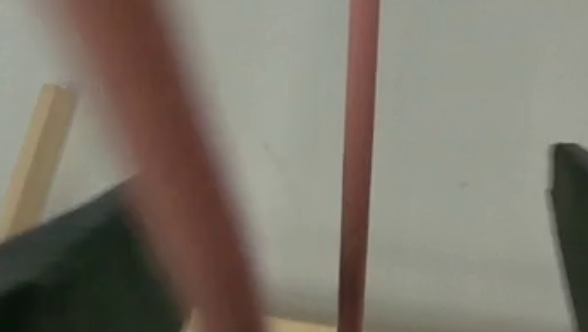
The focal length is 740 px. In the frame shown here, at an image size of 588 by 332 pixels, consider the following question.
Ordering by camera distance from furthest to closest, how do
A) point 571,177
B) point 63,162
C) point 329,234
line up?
1. point 63,162
2. point 329,234
3. point 571,177

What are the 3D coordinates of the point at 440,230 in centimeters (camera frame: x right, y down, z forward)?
(8.8, 3.8, 44.1)

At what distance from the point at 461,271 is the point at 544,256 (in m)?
0.049

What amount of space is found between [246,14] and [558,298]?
280mm

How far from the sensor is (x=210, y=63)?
1.706 feet

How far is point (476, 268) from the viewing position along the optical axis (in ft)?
1.405

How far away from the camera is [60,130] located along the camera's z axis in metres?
0.542

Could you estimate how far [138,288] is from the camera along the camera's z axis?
0.116 m

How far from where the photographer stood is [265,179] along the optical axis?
485 mm

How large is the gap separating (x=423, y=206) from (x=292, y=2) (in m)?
0.173

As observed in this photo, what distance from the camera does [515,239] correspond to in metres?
0.425

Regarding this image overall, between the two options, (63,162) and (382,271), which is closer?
(382,271)

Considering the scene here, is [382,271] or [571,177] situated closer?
[571,177]

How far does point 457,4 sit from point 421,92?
6.6 centimetres

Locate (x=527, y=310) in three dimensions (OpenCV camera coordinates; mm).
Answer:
(132, 81, 413)

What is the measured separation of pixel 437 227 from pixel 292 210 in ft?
0.302

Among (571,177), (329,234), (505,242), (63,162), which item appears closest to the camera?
(571,177)

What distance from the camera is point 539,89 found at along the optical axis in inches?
17.41

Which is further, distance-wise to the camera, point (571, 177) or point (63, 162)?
point (63, 162)

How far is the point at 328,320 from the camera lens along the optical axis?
0.446m

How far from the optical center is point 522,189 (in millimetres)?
430

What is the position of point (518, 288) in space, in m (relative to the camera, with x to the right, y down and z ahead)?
(0.129, 0.070, 0.417)

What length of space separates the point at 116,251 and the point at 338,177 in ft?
1.204
